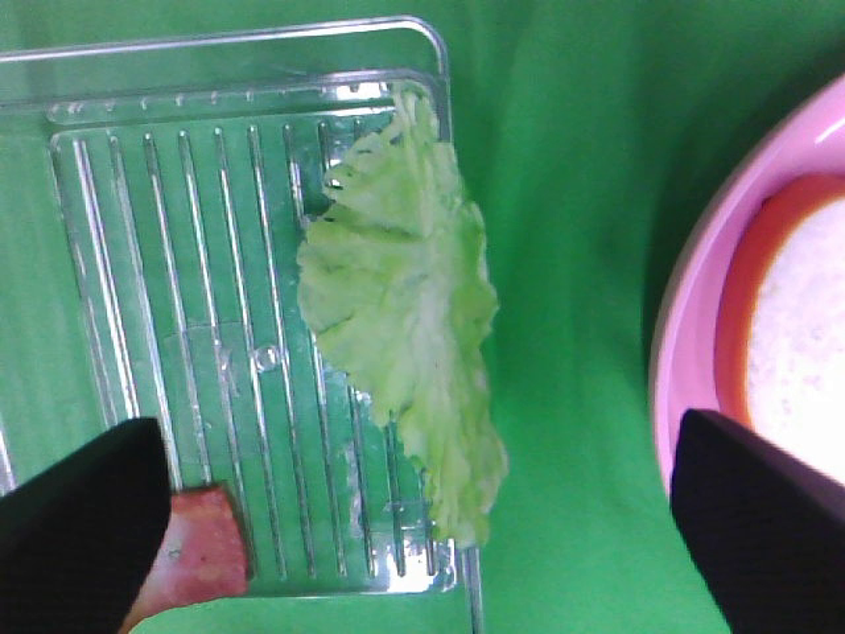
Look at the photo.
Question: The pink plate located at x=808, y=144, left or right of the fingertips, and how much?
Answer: right 108 millimetres

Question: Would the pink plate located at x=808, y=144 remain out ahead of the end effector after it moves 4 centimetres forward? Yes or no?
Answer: yes

